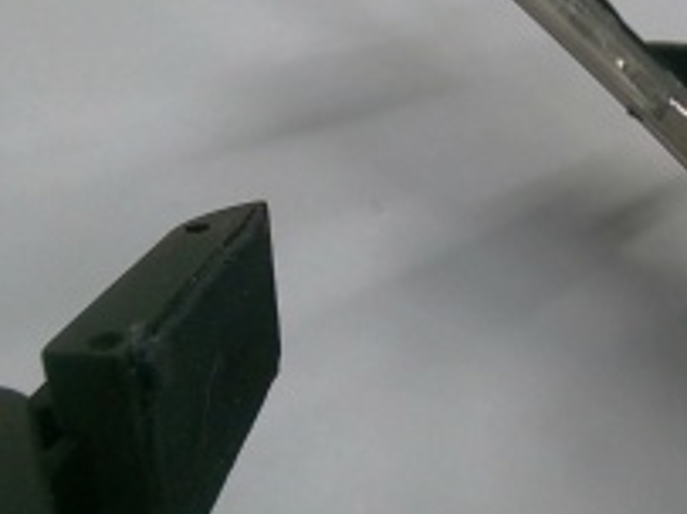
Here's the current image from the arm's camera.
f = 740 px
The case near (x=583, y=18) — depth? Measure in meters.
approx. 0.142m
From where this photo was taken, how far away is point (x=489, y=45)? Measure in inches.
approx. 10.8in
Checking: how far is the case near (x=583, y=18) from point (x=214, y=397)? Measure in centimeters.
approx. 10.6cm
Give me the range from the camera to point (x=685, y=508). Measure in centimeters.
approx. 22.7cm
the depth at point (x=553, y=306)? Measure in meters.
approx. 0.237m
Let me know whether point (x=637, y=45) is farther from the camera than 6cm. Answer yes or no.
yes
